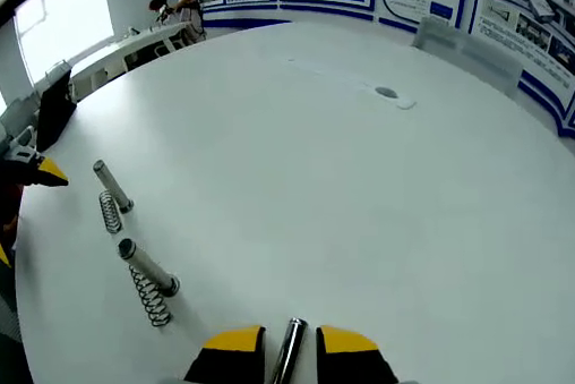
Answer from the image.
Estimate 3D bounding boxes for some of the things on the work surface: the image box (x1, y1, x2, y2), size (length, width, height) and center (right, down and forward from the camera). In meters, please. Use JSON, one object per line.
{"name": "metal pin", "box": [118, 238, 180, 297], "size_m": [0.013, 0.011, 0.058], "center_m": [-0.083, 0.047, 0.123]}

